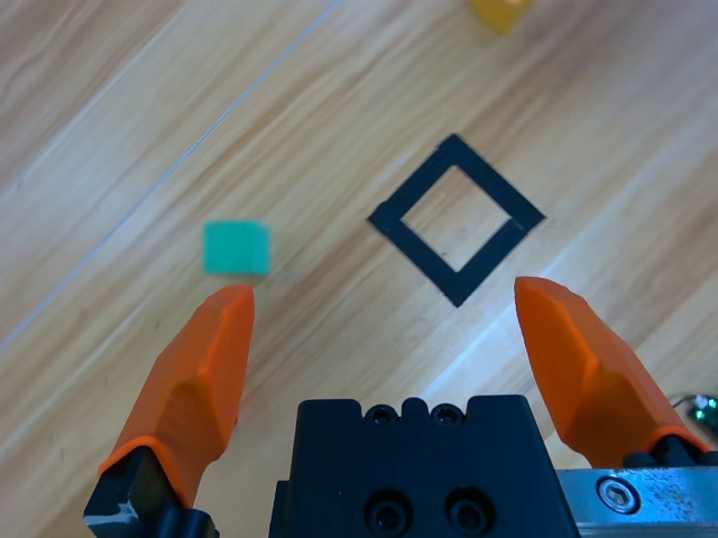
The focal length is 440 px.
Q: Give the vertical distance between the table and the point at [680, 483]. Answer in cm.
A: Its height is 28.4 cm.
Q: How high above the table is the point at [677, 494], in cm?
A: Its height is 28.6 cm.
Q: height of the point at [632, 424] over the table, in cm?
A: It's 26.6 cm up.
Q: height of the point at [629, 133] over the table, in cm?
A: Its height is 0.0 cm.
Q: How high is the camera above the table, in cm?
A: The camera is at 35.9 cm.
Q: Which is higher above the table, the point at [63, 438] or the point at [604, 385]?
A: The point at [604, 385] is higher.
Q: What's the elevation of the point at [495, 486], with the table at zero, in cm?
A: Its height is 29.0 cm.
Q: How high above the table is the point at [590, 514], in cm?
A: Its height is 28.9 cm.
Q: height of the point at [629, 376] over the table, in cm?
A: It's 26.4 cm up.
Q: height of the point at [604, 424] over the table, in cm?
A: It's 25.7 cm up.
